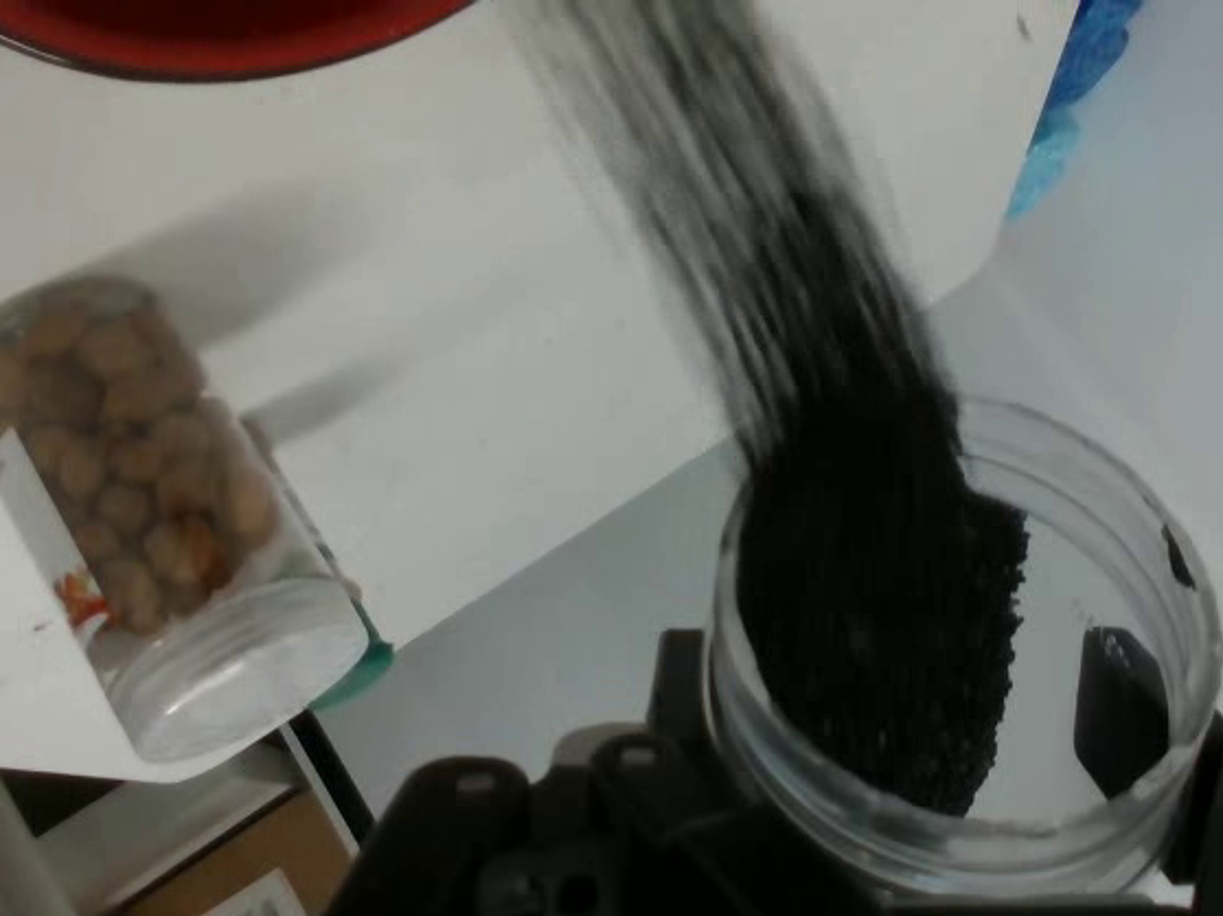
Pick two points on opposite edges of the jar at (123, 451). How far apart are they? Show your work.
Physical size ≈ 13.5 cm
Opposite edges: (38, 290), (270, 728)
Size in pixels = sqrt((270 - 38)^2 + (728 - 290)^2) = 496 px
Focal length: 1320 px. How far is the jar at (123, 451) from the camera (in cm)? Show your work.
Depth = focal length * physical size / size in pixels = 1320 * 13.5 / 496 = 35.9 cm
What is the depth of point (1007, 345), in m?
1.212
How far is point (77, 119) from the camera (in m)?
0.318
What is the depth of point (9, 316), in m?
0.358
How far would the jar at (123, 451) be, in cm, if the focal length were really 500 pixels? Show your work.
Depth = focal length * physical size / size in pixels = 500 * 13.5 / 496 = 13.6 cm
